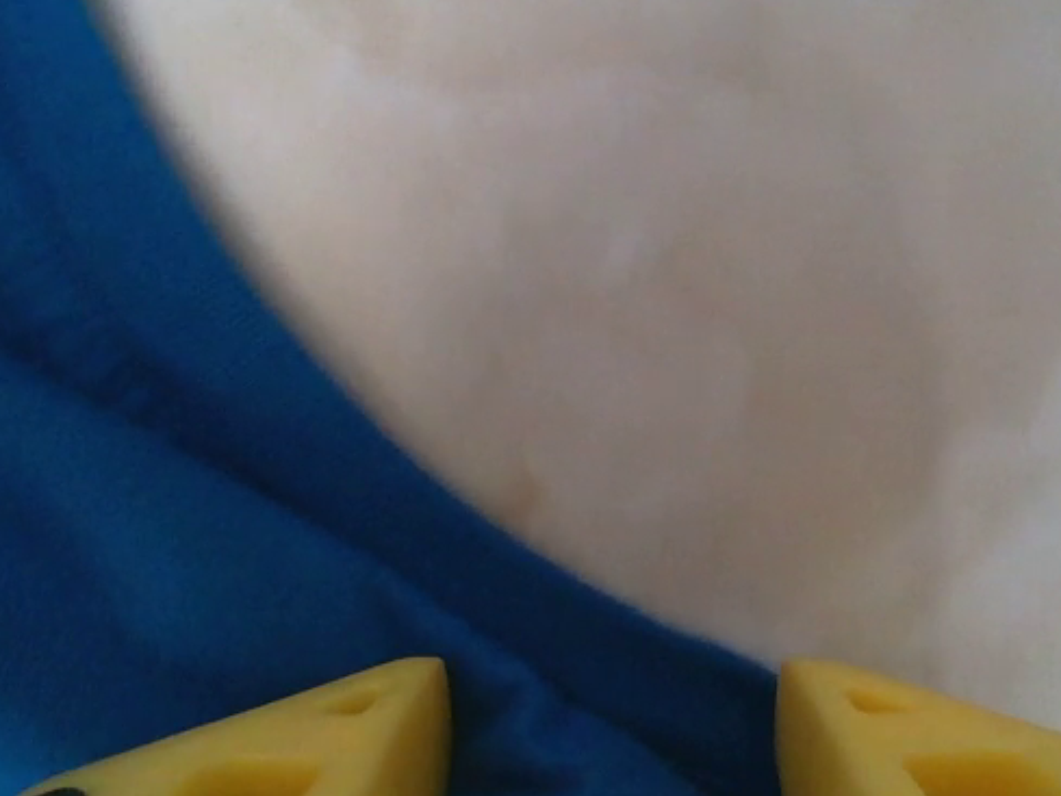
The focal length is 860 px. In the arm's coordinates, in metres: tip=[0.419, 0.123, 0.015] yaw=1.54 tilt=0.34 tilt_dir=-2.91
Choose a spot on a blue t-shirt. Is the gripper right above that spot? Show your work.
Blue t-shirt: at (170, 538)
Going straight down, the gripper lands at: (616, 688)
Error right in the image ≈ -0.050 m
Error up in the image ≈ 0.017 m
Image right, in the arm's axes = (cos(yaw), sin(yaw)) = (cos(1.54), sin(1.54)) = (0.031, 1.000)
Image up, in the arm's axes = (-sin(yaw), cos(yaw)) = (-1.000, 0.031)
Move = error right × image right + error up × image up = -0.050 × (0.031, 1.000) + 0.017 × (-1.000, 0.031) = (-0.019, -0.049) m
New position = tip + move = (0.419, 0.123) + (-0.019, -0.049) = (0.400, 0.074) m
Distance to move = √((-0.019)² + (-0.049)²) = 0.053 m
Lined up (within 0.02 m)? 0.053 ≥ 0.02, so no
